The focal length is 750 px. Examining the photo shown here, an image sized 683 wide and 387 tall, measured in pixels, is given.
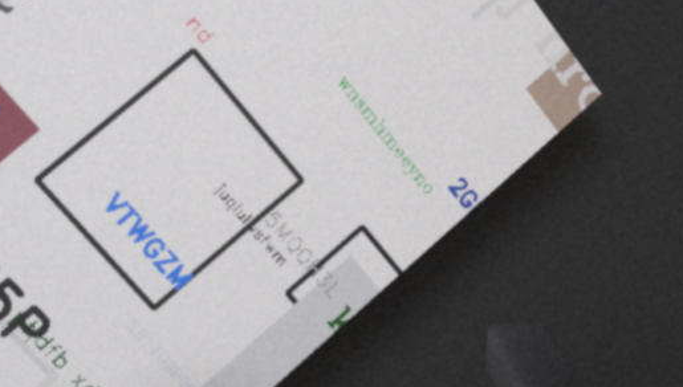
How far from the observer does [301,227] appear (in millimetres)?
175

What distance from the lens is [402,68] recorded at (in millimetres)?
177

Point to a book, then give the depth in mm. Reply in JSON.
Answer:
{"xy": [104, 123], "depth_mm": 161}

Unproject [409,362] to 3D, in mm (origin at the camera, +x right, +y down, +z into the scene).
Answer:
(18, 46, 212)

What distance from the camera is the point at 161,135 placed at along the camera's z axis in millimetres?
164

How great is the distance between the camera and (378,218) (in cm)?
18.0

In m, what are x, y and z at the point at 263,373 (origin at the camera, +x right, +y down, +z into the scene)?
(-0.019, 0.042, 0.178)

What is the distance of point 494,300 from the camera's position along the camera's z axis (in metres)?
0.22

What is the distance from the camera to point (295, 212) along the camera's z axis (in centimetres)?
17.5

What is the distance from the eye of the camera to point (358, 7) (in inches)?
6.77

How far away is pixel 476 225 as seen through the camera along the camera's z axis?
0.694 ft
